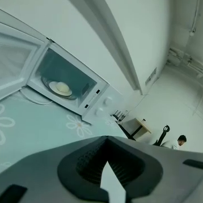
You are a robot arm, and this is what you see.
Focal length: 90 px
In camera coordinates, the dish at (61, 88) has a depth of 0.45m.
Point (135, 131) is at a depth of 2.79m.
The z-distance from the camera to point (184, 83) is 2.24m.
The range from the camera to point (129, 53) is 1.00m.
